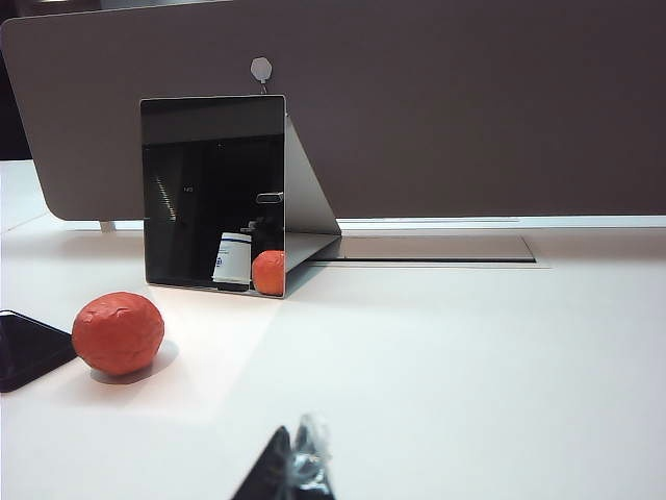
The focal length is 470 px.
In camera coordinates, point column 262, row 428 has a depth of 35.9 cm.
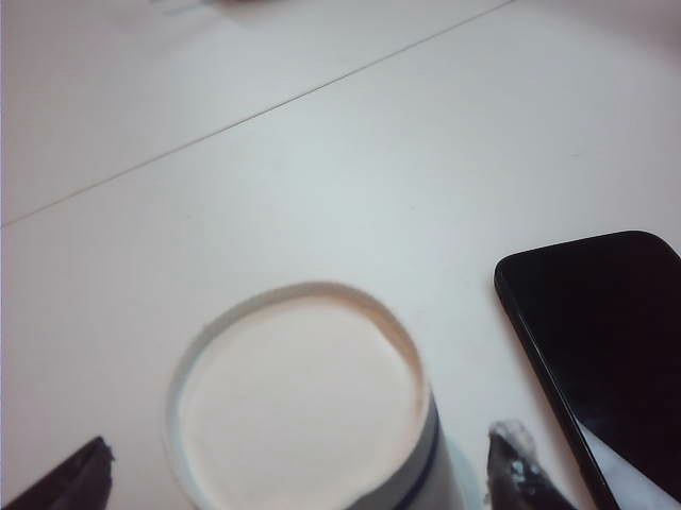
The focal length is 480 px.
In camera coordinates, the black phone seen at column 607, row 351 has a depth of 19.2 cm.
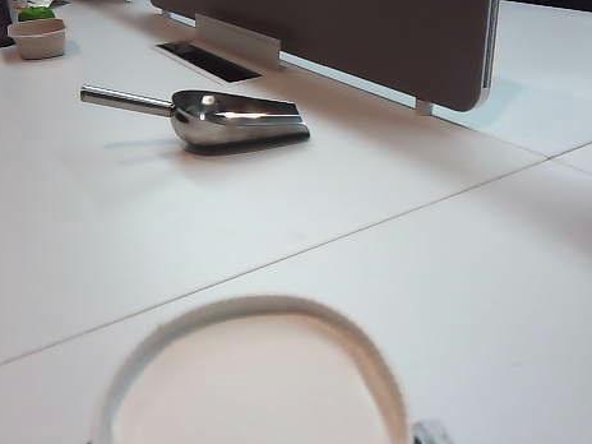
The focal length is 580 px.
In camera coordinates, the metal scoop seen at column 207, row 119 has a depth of 66.2 cm.
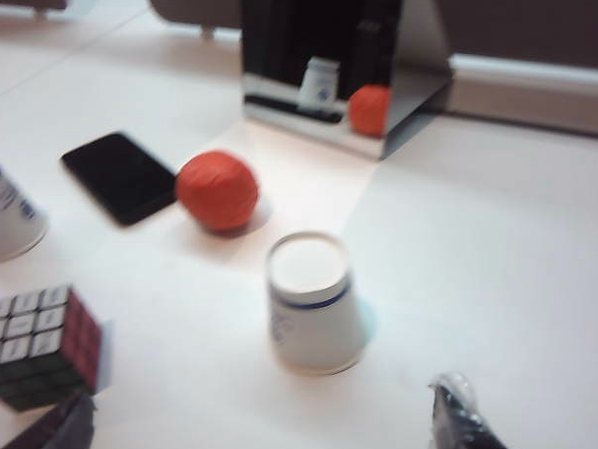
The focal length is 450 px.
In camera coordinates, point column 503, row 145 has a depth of 48.9 cm.
